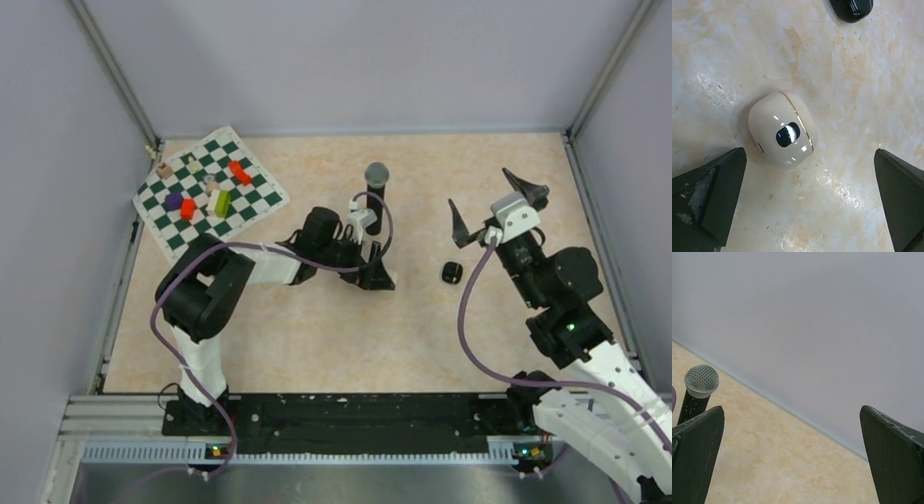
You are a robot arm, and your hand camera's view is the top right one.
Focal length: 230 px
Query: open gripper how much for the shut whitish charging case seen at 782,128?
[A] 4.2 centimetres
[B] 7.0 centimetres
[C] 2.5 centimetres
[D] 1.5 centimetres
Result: A
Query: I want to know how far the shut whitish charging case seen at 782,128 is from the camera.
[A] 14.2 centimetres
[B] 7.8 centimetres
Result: A
